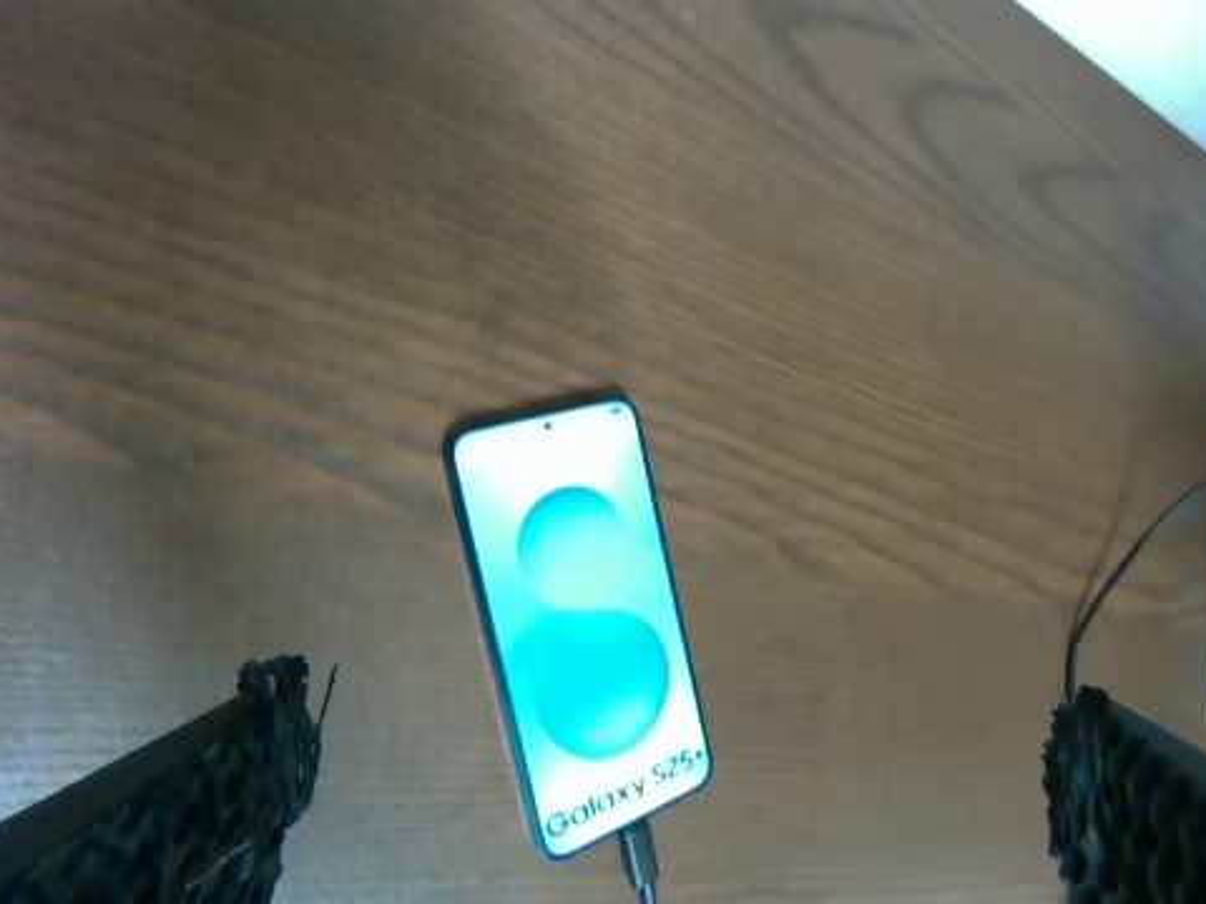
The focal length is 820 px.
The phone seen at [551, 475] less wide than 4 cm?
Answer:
No
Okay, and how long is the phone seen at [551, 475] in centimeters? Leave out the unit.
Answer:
15.8
